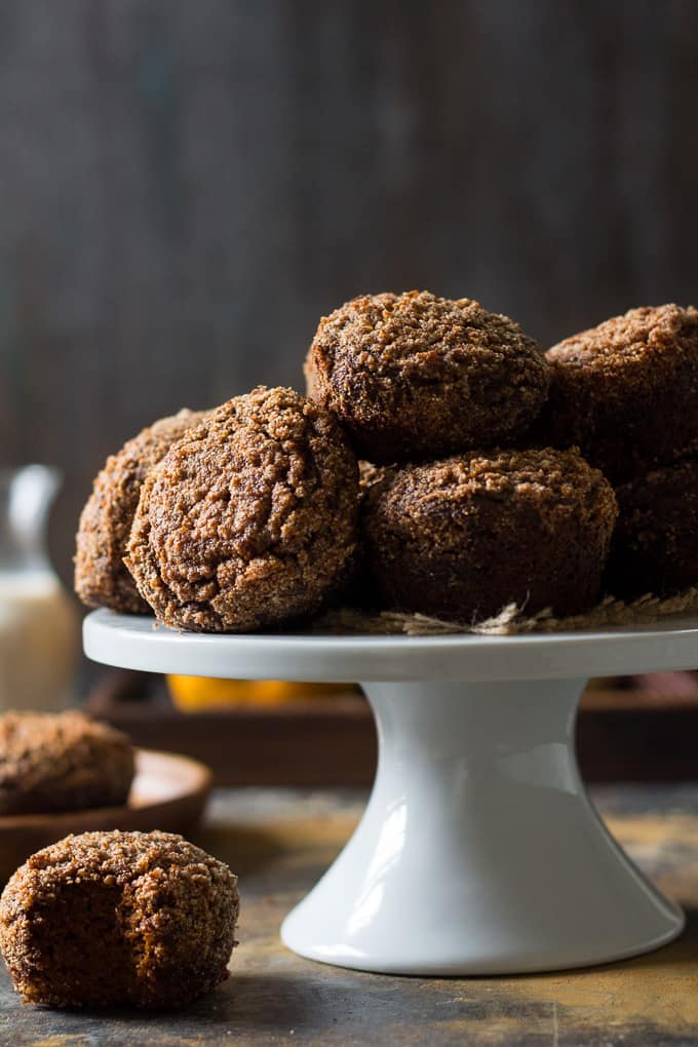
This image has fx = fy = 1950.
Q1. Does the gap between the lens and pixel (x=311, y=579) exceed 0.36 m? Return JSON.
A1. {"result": true}

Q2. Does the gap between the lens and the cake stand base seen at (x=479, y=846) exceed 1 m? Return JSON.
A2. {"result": false}

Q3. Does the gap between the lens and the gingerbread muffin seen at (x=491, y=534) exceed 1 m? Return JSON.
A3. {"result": false}

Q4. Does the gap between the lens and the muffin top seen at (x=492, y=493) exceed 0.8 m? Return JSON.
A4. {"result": false}

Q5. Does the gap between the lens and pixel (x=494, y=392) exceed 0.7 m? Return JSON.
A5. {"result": false}

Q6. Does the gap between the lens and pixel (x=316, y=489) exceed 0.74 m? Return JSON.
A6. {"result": false}

